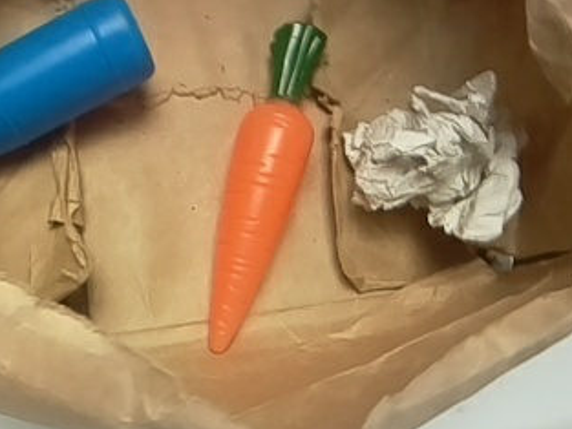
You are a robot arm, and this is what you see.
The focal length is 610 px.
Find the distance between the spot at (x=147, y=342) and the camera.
21.9 centimeters.
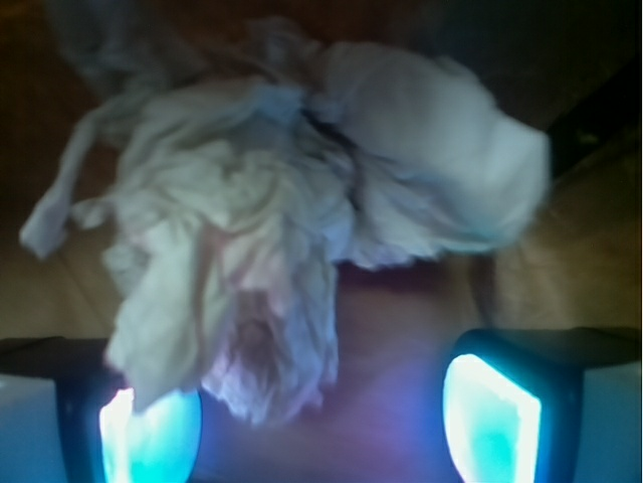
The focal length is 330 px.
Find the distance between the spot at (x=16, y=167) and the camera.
7.7 centimeters.
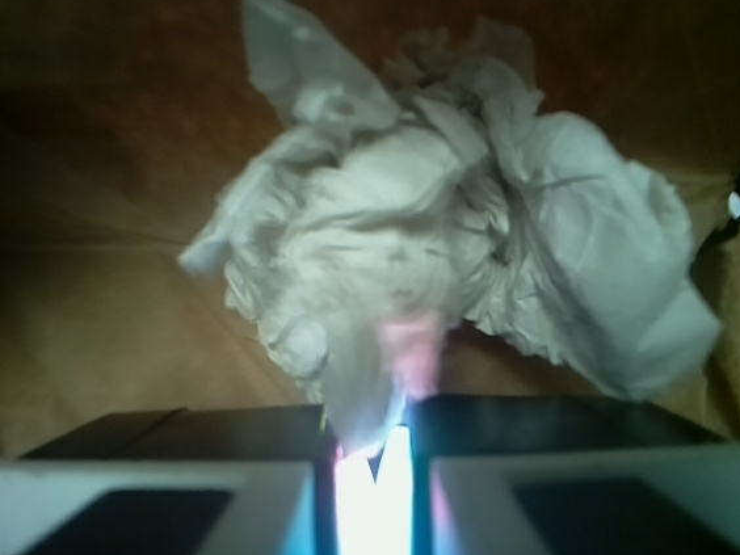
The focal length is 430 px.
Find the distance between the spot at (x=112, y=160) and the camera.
7.9 centimeters.
